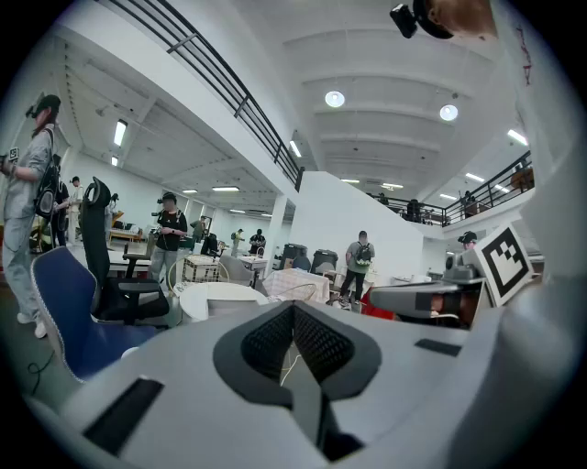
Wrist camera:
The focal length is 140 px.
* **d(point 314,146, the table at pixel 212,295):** 6.39 meters
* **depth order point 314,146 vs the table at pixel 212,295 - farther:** point 314,146
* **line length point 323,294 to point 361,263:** 1.86 meters
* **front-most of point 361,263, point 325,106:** point 361,263
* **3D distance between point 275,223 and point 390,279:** 3.55 meters
